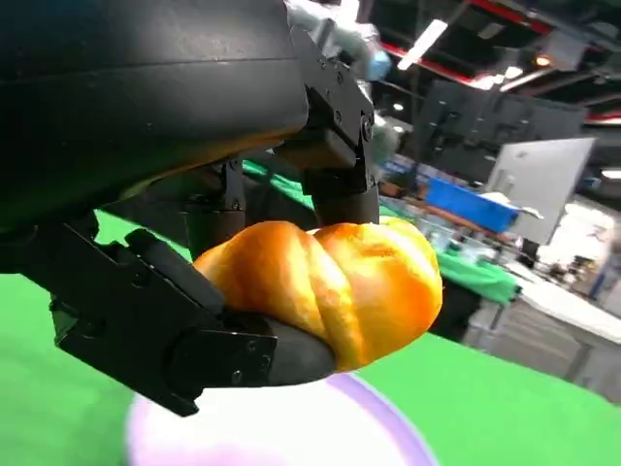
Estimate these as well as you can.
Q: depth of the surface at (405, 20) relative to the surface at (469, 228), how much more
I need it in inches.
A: 95.8 in
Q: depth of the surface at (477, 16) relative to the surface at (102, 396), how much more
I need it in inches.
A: 110.5 in
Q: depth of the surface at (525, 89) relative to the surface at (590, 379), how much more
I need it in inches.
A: 99.4 in
